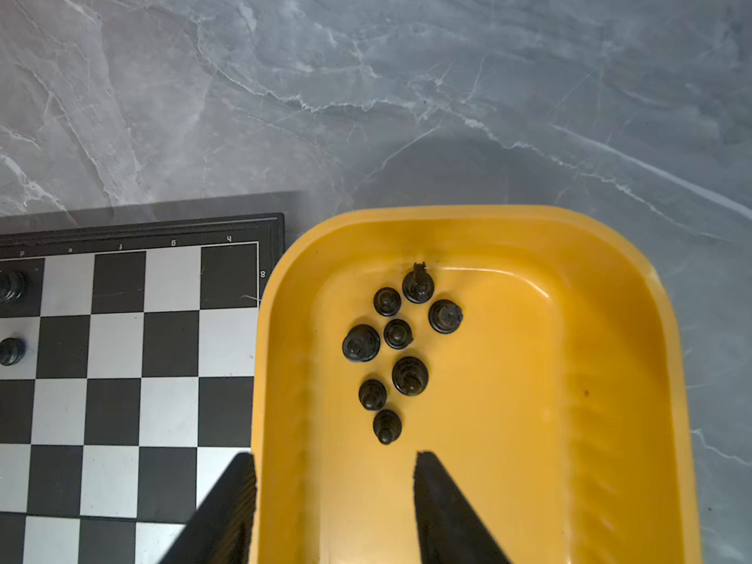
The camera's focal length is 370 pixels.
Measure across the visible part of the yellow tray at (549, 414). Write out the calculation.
Physical span ≈ 16.2 cm
Edges: (254, 402), (686, 402)
Span in pixels = 686 - 254 = 432 px
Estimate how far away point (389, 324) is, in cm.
20.6
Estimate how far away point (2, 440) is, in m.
0.22
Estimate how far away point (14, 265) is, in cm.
23.6
